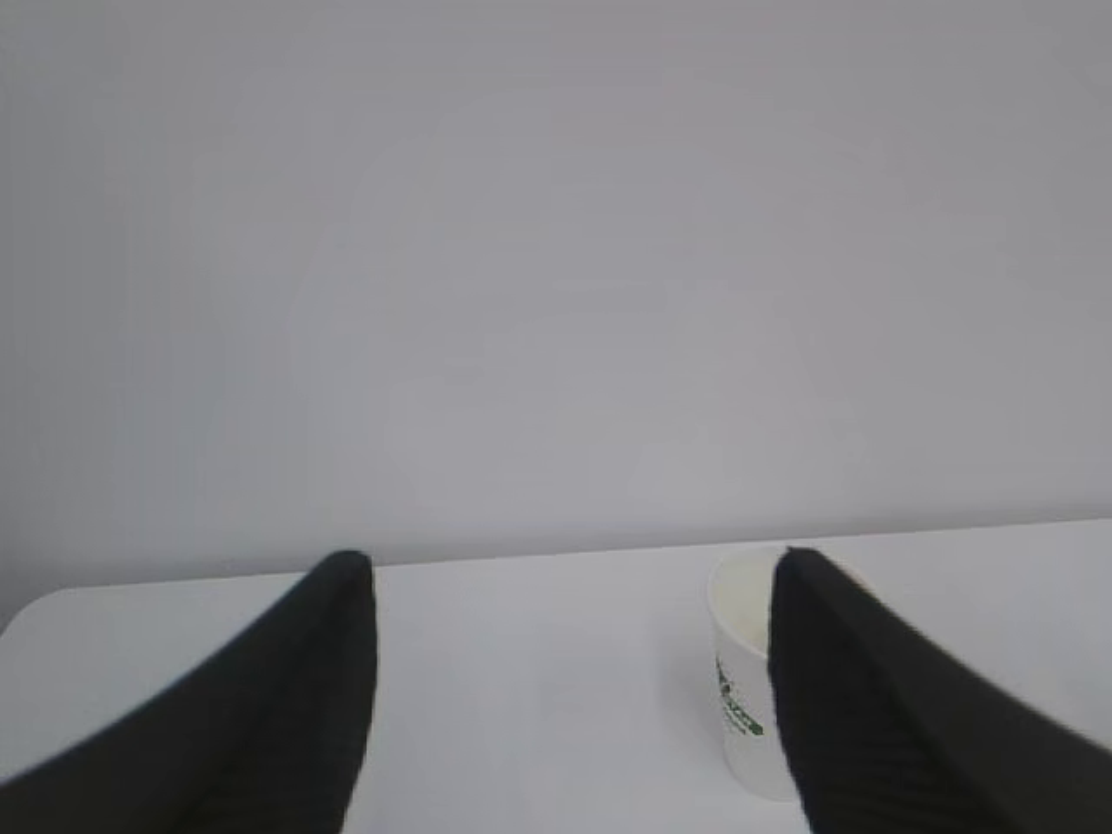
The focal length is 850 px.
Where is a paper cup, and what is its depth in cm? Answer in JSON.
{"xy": [749, 695], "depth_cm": 41.8}
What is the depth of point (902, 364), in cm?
58.5
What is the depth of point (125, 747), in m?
0.07
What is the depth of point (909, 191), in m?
0.52
